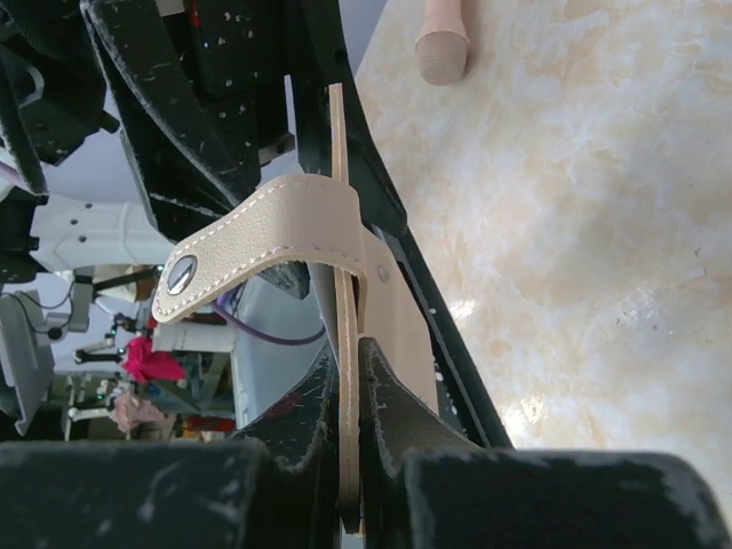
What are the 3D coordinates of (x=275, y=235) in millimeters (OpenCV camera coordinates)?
(-21, -9, 113)

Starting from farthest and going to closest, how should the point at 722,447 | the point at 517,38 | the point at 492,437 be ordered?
the point at 517,38
the point at 492,437
the point at 722,447

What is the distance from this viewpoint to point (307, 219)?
116 millimetres

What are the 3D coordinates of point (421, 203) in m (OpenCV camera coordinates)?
(0.056, -0.072, 0.499)

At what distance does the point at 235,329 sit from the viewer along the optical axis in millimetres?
1063

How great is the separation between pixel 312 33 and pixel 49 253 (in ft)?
1.269

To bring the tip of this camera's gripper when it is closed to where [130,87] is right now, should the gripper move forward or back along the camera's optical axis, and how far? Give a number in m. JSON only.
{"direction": "forward", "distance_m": 0.024}

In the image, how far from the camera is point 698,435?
0.244 meters

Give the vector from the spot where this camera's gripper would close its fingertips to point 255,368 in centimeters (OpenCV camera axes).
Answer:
(-20.0, 15.3, 76.5)

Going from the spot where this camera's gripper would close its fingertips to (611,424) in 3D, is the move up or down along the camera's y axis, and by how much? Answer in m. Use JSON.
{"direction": "down", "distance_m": 0.066}

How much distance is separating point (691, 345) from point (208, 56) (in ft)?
0.871

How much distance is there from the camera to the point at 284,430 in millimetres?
79

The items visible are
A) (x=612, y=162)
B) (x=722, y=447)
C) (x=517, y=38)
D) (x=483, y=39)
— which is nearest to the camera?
(x=722, y=447)

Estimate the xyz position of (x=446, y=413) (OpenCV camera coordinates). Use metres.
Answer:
(0.069, 0.118, 0.420)

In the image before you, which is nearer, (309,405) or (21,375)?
(309,405)

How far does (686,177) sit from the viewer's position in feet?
0.872

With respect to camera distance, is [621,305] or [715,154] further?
[621,305]

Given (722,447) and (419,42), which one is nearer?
(722,447)

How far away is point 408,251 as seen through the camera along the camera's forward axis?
20.03 inches

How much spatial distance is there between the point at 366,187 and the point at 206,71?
79 mm

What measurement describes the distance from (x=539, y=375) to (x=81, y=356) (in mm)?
3000

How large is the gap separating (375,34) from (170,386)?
3126mm

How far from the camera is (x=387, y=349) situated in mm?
143

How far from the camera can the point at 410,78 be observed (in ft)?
1.802

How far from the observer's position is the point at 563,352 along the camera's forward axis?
32.4 cm

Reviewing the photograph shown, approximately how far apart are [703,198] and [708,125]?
0.039 m

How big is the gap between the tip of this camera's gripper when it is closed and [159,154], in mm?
120
